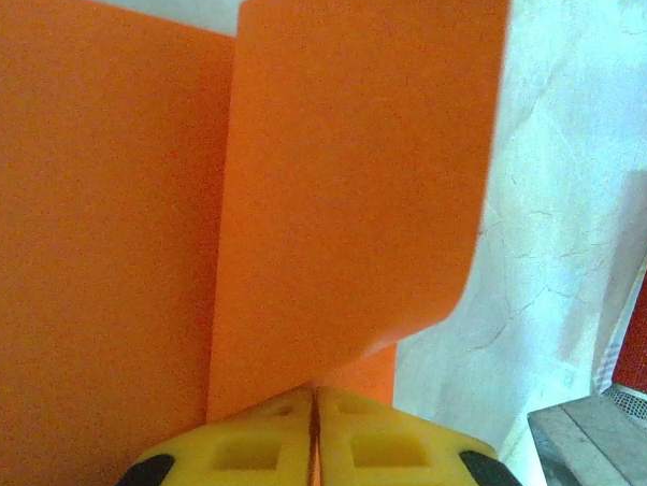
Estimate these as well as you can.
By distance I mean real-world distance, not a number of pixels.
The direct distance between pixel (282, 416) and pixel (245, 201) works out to 3.9 cm.
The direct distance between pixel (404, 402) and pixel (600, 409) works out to 5.5 cm.
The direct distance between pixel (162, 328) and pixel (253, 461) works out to 2.8 cm.
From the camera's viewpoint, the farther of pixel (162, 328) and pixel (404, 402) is pixel (404, 402).
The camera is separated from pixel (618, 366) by 36.3 cm.
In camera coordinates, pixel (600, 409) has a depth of 12.1 cm.
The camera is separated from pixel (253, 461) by 7.0 cm.
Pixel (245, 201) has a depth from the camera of 6.8 cm.
